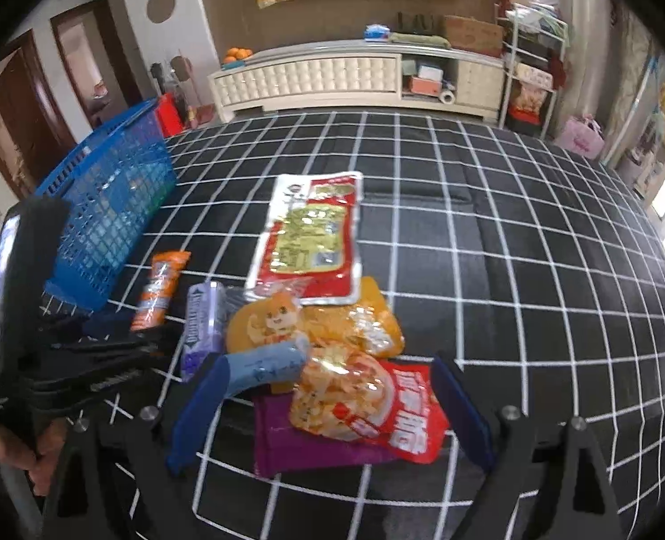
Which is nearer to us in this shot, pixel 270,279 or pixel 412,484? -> pixel 412,484
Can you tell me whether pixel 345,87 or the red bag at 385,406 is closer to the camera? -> It's the red bag at 385,406.
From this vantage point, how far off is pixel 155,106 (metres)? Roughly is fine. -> It's roughly 0.23 m from the lens.
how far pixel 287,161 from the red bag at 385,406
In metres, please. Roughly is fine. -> About 0.30 m.
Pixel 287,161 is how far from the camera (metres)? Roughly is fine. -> Roughly 0.32 m.
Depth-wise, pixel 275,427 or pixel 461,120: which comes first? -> Pixel 275,427 is the nearer one.
